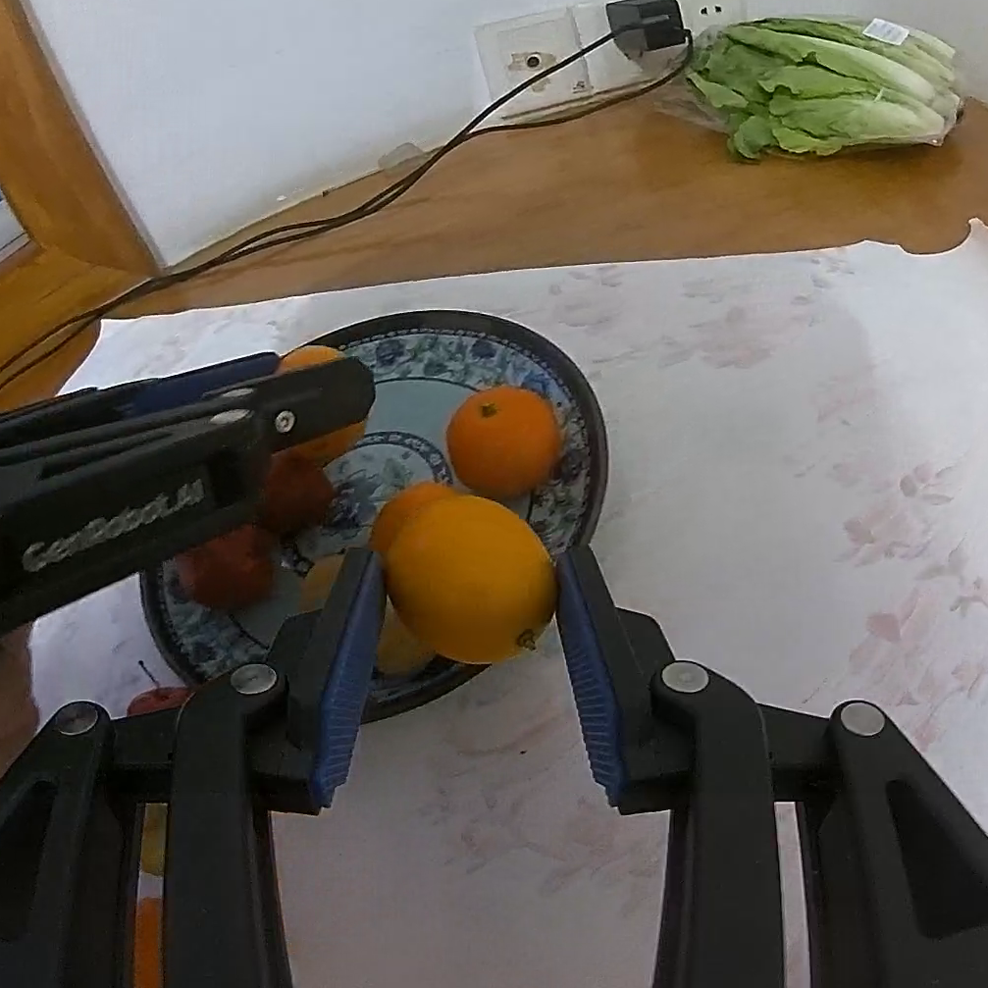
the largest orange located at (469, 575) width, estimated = 34 mm.
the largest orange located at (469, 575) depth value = 110 mm.
